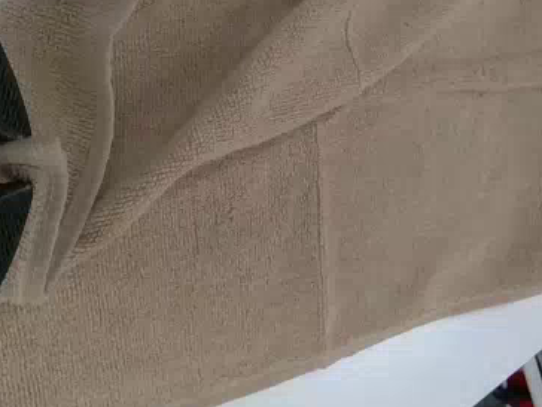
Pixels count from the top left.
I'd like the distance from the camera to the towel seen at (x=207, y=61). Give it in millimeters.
Looks like 281 mm.
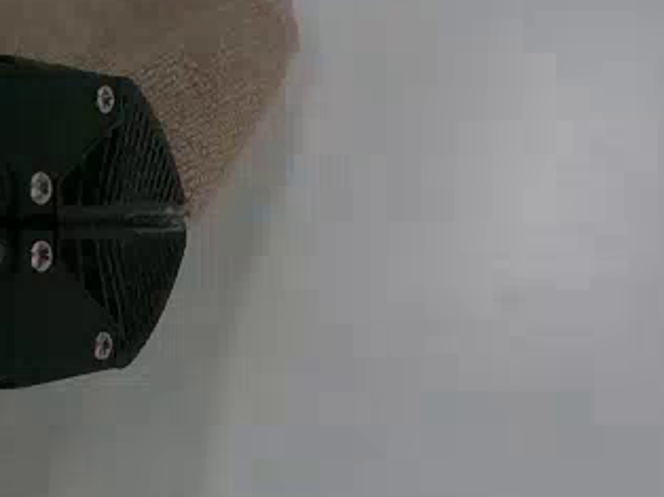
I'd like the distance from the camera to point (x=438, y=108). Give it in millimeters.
Looks like 309 mm.
